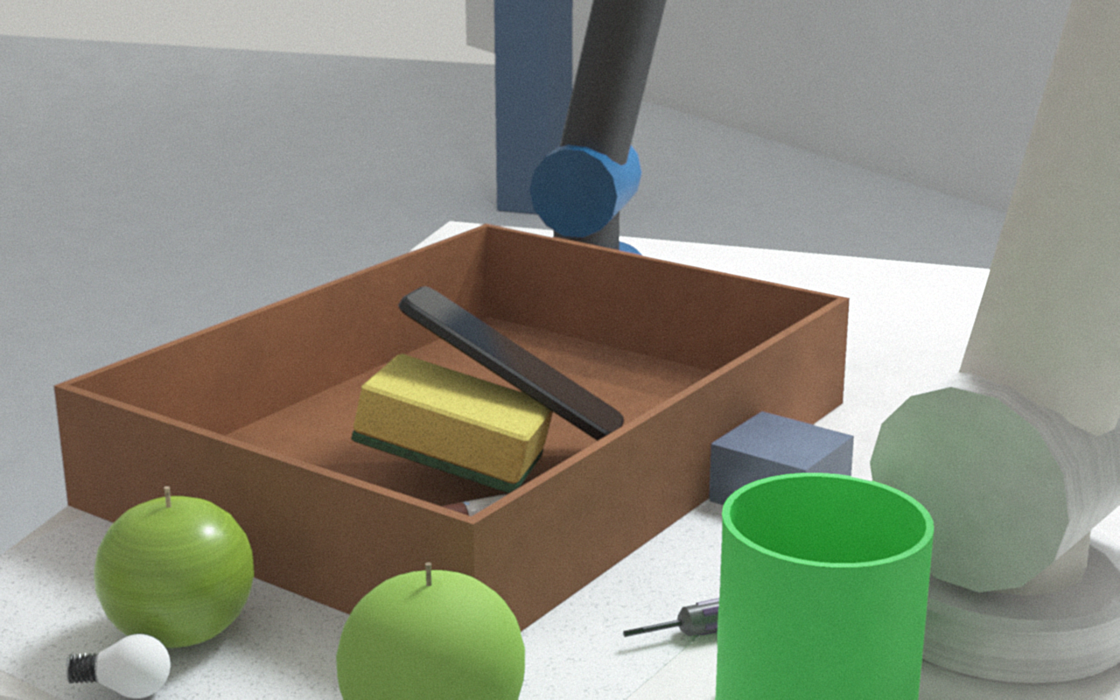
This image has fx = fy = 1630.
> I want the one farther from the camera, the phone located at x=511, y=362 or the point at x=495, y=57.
the point at x=495, y=57
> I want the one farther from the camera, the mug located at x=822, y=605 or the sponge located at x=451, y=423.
the sponge
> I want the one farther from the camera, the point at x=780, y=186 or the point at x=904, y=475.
the point at x=780, y=186
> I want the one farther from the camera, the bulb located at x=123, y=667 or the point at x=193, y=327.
the point at x=193, y=327
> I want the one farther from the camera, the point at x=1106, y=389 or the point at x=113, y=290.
the point at x=113, y=290
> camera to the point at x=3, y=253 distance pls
Its depth is about 3.52 m.
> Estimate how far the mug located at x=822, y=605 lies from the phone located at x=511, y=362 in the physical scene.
Looks like 0.33 m.
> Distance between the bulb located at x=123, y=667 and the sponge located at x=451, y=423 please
Roughly 0.24 m in a straight line.
